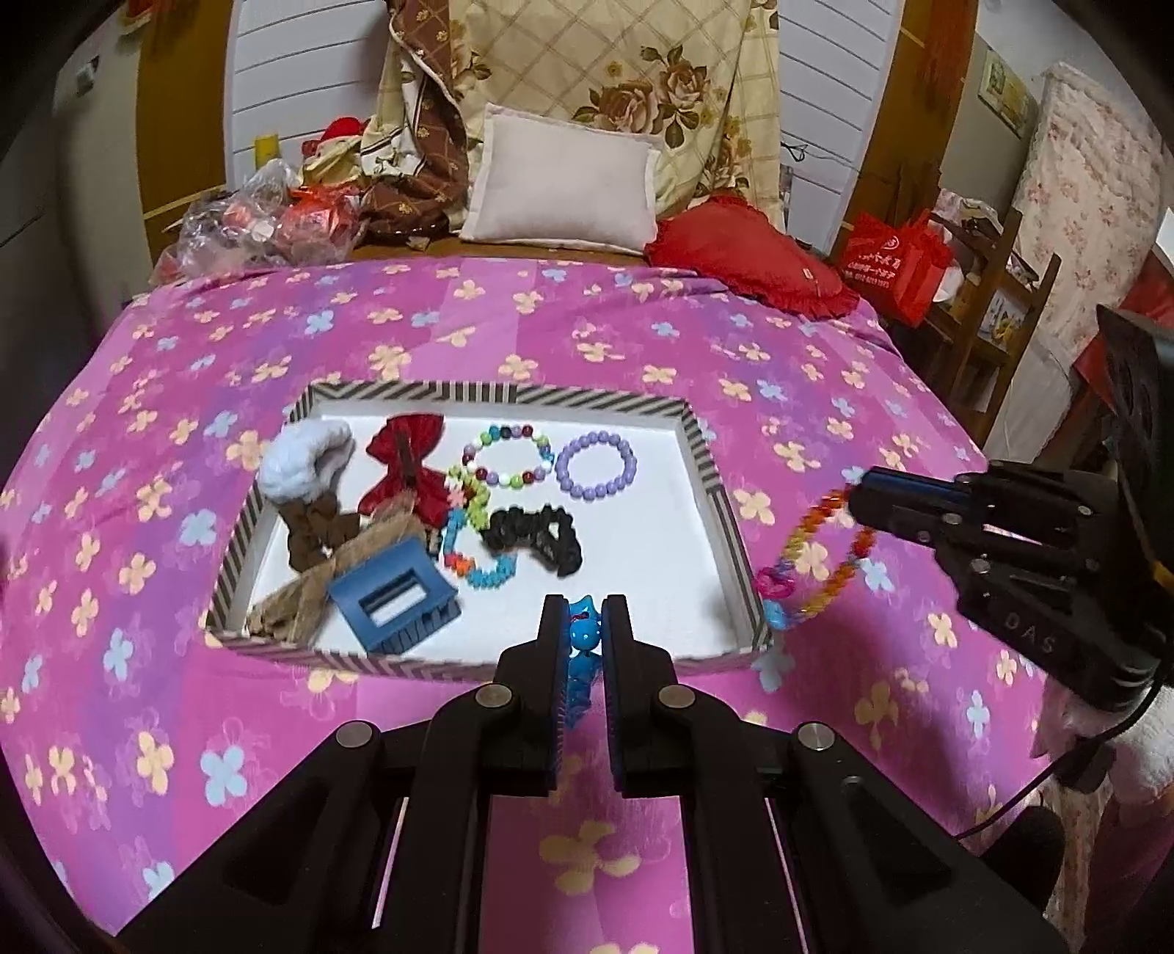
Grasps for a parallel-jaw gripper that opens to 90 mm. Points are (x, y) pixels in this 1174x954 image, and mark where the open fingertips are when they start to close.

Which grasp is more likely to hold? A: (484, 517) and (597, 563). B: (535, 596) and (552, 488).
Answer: B

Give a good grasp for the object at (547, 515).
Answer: [[475, 556], [585, 530]]

